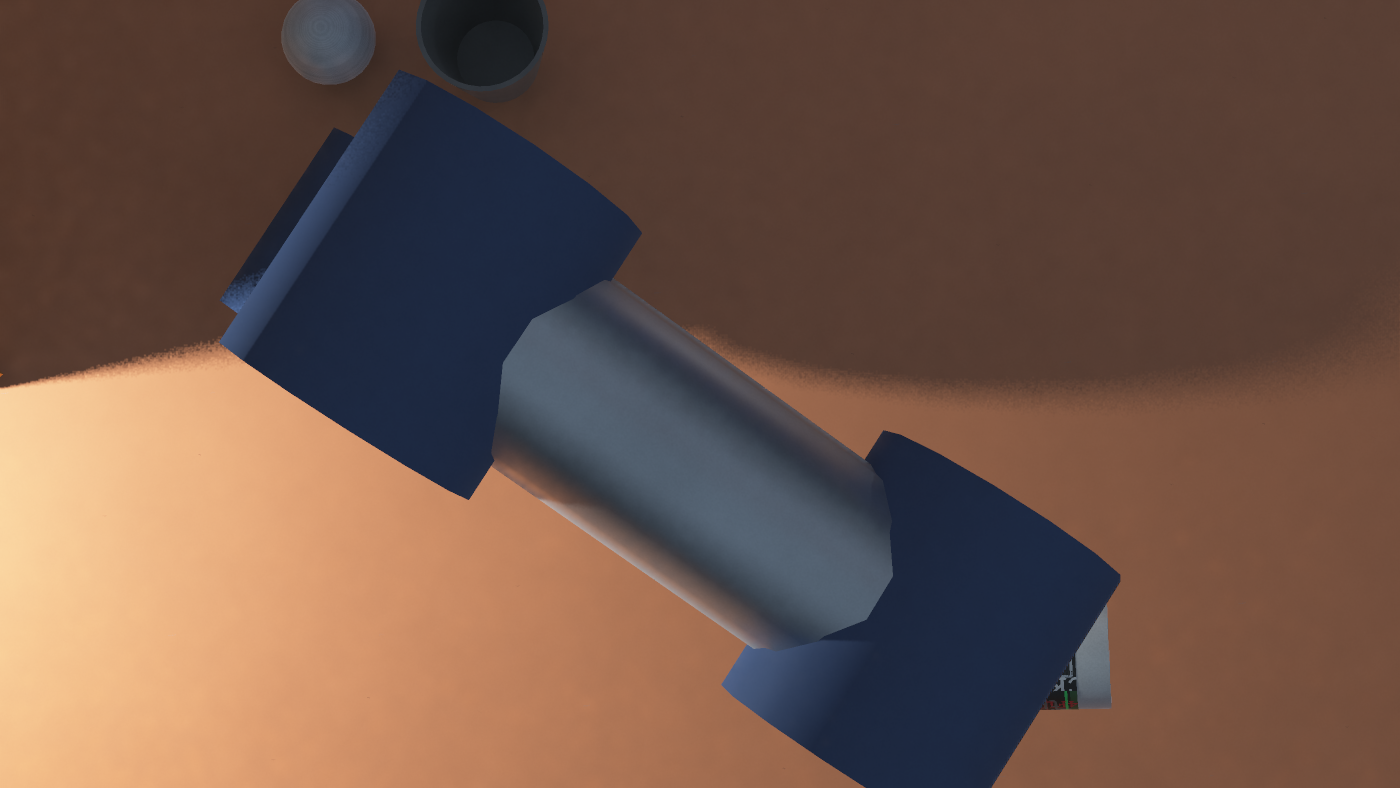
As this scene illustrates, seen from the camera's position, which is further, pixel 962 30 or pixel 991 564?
pixel 962 30

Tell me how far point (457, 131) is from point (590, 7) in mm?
652

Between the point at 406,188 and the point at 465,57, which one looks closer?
the point at 406,188

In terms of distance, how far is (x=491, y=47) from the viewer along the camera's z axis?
1.299 m

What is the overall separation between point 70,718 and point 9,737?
0.039 meters

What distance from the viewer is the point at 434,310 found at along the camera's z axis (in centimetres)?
66.9

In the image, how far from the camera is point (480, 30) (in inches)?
51.17

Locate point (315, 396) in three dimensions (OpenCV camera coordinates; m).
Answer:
(-0.123, 0.001, 0.666)

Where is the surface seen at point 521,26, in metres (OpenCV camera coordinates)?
(-0.111, -0.228, 1.294)

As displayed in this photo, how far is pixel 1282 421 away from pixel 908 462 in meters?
0.631

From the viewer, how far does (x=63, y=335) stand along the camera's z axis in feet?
4.233

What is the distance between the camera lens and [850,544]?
2.327ft

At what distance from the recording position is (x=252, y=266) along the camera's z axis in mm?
1090

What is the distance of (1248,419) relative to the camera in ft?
4.231

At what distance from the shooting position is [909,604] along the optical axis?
707mm

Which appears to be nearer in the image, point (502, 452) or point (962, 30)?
point (502, 452)

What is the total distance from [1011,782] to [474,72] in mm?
548

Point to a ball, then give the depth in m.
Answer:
(328,40), 1.247 m
